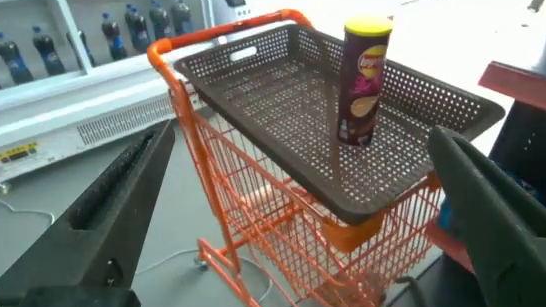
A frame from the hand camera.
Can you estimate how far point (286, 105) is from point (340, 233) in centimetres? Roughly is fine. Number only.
31
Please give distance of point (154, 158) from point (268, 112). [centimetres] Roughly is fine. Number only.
57
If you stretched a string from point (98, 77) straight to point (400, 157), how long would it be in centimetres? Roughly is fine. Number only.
144
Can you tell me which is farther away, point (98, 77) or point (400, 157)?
point (98, 77)
